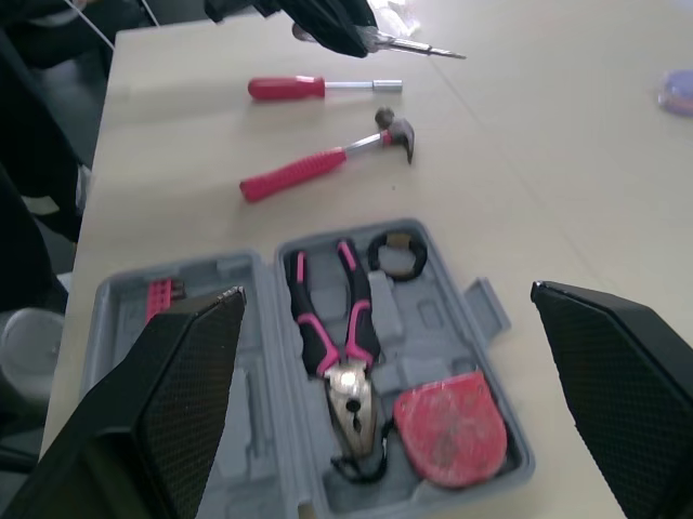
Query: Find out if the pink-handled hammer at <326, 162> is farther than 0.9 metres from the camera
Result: no
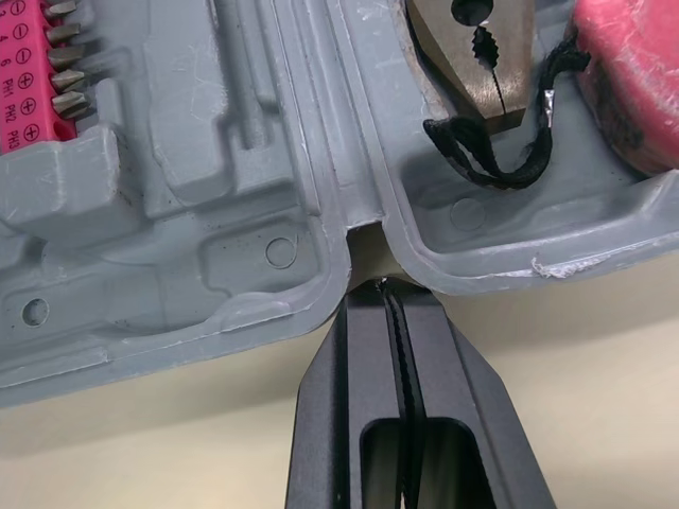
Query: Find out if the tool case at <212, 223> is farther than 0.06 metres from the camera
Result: yes
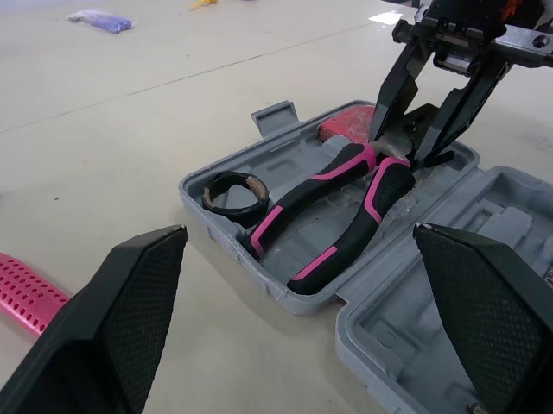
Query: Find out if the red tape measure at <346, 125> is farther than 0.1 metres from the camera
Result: yes
